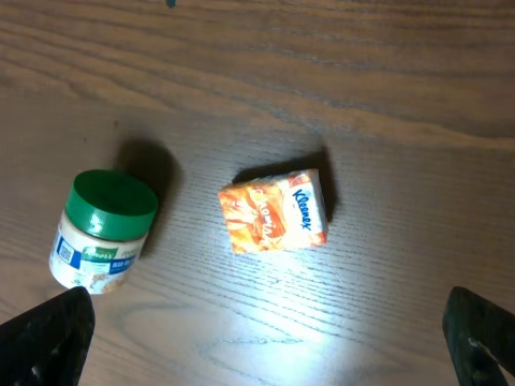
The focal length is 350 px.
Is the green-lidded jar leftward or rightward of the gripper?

The green-lidded jar? left.

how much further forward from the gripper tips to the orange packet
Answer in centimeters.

14.7 cm.

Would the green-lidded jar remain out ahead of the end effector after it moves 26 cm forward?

No.

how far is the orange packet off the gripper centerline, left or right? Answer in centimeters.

Roughly 0.6 cm to the right.

